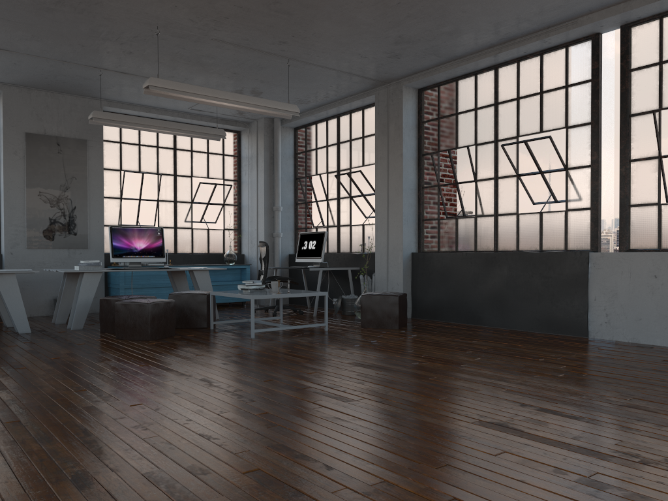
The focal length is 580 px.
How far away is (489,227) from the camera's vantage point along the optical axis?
23.4ft

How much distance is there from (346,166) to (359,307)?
2.78 metres

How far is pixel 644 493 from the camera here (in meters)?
2.07

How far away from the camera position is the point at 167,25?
6.03 metres

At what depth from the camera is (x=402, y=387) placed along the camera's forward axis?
12.2ft

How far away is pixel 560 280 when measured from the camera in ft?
20.4

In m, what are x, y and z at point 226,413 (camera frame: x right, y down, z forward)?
(-0.58, 0.79, 3.13)

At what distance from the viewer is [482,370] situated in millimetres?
4320

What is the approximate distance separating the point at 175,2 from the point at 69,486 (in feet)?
15.5

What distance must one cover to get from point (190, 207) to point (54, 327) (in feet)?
12.0

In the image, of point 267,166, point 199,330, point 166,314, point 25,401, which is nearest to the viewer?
point 25,401

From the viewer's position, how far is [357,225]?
29.8ft

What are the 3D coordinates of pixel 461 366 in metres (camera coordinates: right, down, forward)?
(0.98, 0.77, 4.46)

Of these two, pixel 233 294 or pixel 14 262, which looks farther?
pixel 14 262

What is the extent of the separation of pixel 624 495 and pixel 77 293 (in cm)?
641

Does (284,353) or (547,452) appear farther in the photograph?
(284,353)

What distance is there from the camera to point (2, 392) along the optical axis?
143 inches

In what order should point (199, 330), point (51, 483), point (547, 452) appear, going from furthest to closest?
point (199, 330) > point (547, 452) > point (51, 483)

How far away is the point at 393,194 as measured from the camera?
800cm

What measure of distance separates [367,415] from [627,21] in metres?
4.97

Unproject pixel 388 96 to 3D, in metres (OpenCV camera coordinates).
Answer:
(0.76, -2.37, 8.05)

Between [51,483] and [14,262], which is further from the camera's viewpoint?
[14,262]

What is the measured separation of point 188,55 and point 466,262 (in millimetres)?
4217
